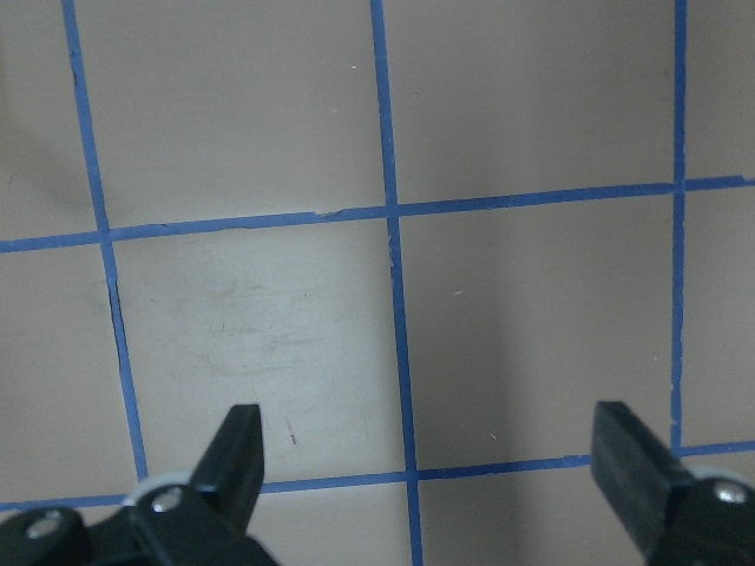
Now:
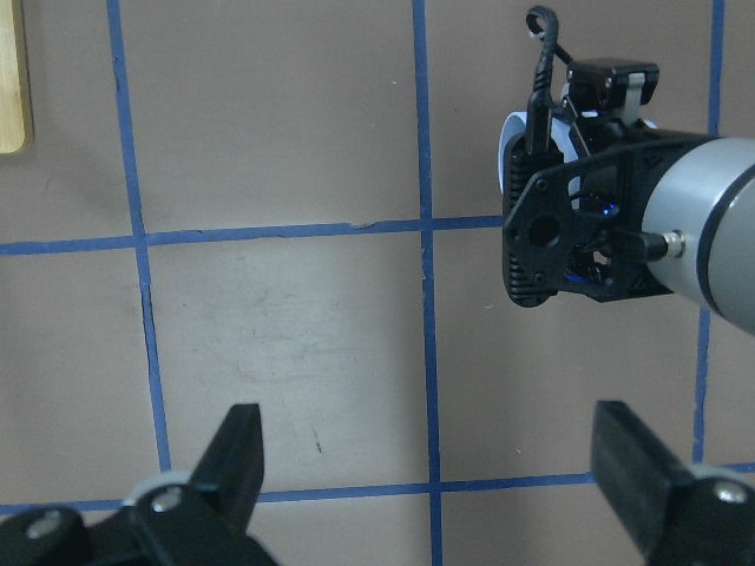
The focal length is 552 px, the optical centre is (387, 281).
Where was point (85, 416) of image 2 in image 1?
[58, 414]
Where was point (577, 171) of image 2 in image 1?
moved
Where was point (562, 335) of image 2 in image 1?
[534, 319]
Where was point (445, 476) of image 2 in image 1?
[421, 465]
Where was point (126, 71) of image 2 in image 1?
[84, 65]
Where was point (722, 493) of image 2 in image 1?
on the gripper
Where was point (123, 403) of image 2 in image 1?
[95, 400]
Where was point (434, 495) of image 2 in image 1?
[411, 484]
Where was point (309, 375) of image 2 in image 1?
[280, 366]
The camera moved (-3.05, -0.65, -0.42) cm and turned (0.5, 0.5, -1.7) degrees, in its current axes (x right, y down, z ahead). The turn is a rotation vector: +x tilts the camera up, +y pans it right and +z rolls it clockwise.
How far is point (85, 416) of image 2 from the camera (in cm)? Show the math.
Match in image 1: (58, 414)
Lens distortion: small
Corrected for the turn = (58, 414) rotated by (-0.5, -0.5, 1.7) degrees = (47, 410)
Parallax in x = 47 - 85 = -38 px
Pixels from centre = 47 - 387 = -340 px
Depth = (focal length · move right - pixels from centre · move ahead) / parallax = (552 · (-3.05) - (-340) · (-0.42)) / (-38) = (-1683.6 - 142.8) / (-38) = -1826.4 / (-38) = 48.1 cm
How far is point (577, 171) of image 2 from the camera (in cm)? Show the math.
Match in image 1: it moved, so can't triangulate
Depth ≈ 24.7 cm
